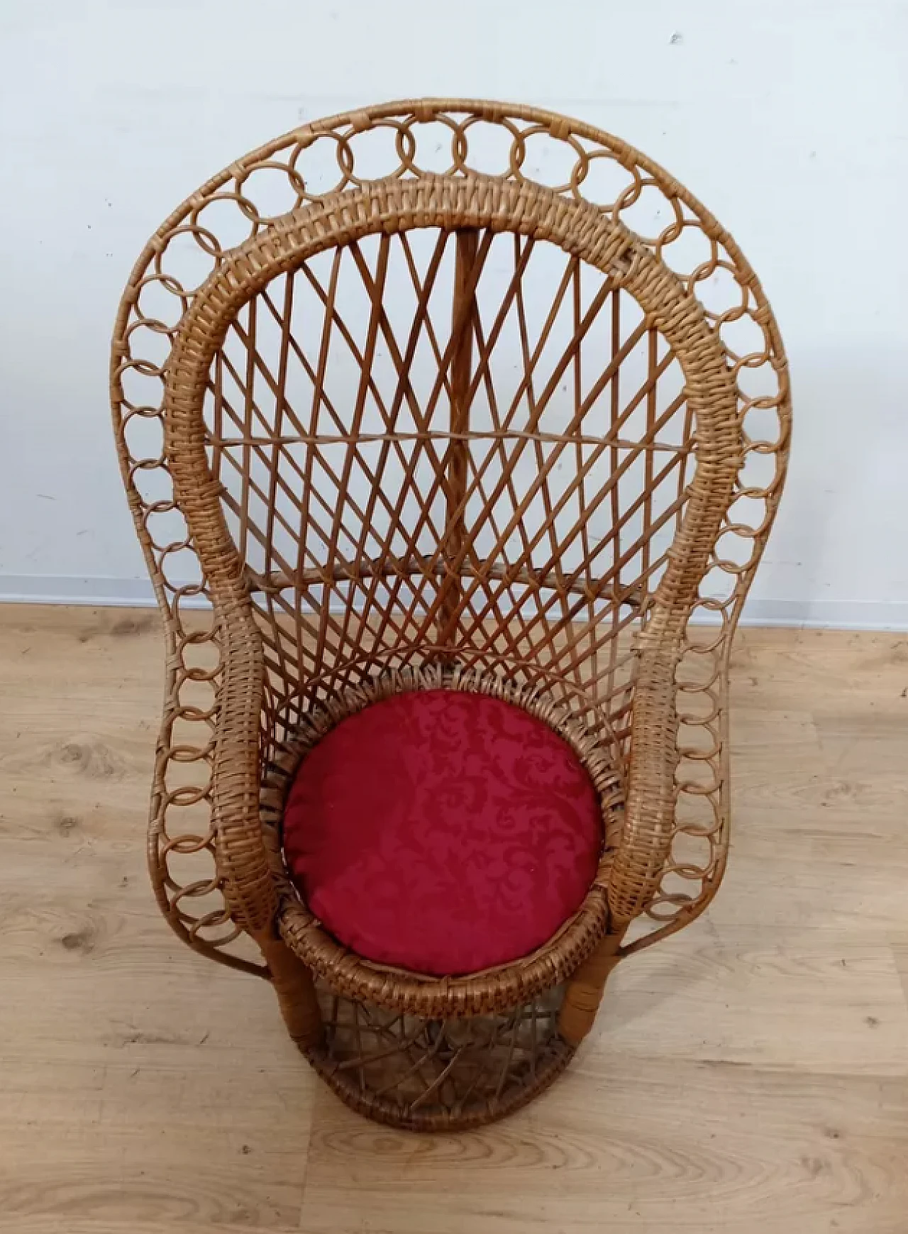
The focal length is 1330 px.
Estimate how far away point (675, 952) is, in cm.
162.3
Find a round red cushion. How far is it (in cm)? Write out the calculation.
Location: (442, 831)
Edge pixels: (284, 826), (600, 836)
Size in the image = √((600 − 284)² + (836 − 826)²) = 316 px
Real size ≈ 31.0 cm
Distance from the camera = focal length × real size ÷ size in the image = 1330 × 31.0 ÷ 316 = 130.5 cm
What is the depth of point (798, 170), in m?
1.529
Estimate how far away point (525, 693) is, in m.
1.459
